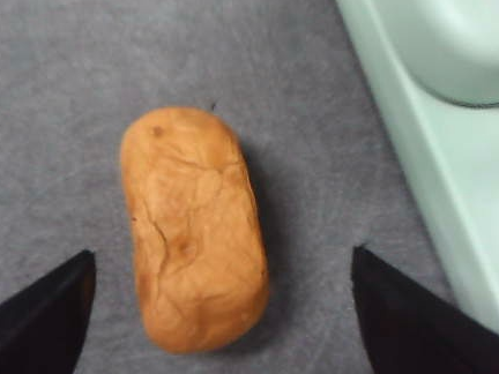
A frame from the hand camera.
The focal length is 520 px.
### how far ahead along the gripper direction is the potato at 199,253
4.2 cm

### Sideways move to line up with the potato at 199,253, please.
0.9 cm to the left

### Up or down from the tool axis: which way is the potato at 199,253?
down

